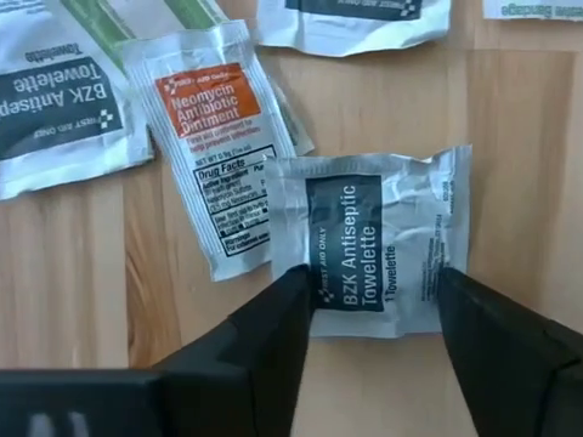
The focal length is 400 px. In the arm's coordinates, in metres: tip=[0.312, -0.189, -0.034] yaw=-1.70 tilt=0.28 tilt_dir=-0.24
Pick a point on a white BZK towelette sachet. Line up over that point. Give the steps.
White BZK towelette sachet: at (367, 237)
Spot straight below the gripper: (375, 290)
Gap right in the picture ≈ -0.002 m
Gap up in the picture ≈ 0.015 m
Picture right, in the arm's axes = (cos(yaw), sin(yaw)) = (cos(-1.70), sin(-1.70)) = (-0.129, -0.992)
Picture up, in the arm's axes = (-sin(yaw), cos(yaw)) = (0.992, -0.129)
Move = gap right × picture right + gap up × picture up = -0.002 × (-0.129, -0.992) + 0.015 × (0.992, -0.129) = (0.015, 0.000) m
New position = tip + move = (0.312, -0.189) + (0.015, 0.000) = (0.327, -0.189) m
Distance to move = √(0.015² + 0.000²) = 0.015 m
Lined up to begin with (within 0.02 m)? 0.015 < 0.02, so yes
